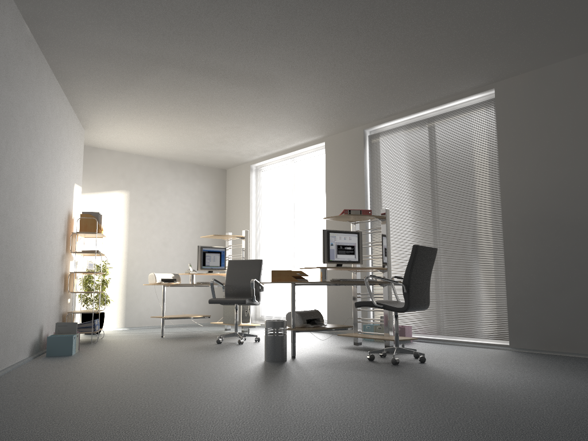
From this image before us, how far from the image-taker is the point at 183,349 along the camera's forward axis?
5.59 meters

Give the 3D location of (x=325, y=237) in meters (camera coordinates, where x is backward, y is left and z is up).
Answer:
(-5.61, -0.35, -0.19)

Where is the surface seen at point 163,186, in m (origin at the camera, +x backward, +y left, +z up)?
(-9.14, 2.35, 0.61)

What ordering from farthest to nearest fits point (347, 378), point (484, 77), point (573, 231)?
1. point (484, 77)
2. point (573, 231)
3. point (347, 378)

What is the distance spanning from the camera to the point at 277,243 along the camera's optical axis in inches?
345

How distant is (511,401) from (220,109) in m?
4.98

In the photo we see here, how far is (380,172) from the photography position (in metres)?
7.12

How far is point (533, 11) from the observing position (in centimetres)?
433

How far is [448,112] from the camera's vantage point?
6350 millimetres

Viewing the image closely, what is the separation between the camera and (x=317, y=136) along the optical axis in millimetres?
7873

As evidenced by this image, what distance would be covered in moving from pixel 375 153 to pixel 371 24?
2840mm

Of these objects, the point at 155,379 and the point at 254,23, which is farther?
the point at 254,23

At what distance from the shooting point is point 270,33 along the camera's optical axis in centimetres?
468

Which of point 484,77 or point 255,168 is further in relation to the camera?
point 255,168

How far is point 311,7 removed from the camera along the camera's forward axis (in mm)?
4251

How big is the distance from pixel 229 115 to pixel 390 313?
337 cm

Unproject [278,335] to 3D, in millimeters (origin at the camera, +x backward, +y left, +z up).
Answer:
(-4677, 140, -1057)

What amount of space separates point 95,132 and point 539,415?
693 centimetres

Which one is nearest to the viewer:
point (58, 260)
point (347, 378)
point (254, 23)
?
point (347, 378)

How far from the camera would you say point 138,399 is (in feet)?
10.2

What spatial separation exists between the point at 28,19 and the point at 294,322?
3.62 metres

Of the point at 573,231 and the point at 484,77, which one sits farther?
the point at 484,77

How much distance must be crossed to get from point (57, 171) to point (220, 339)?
2.73 meters
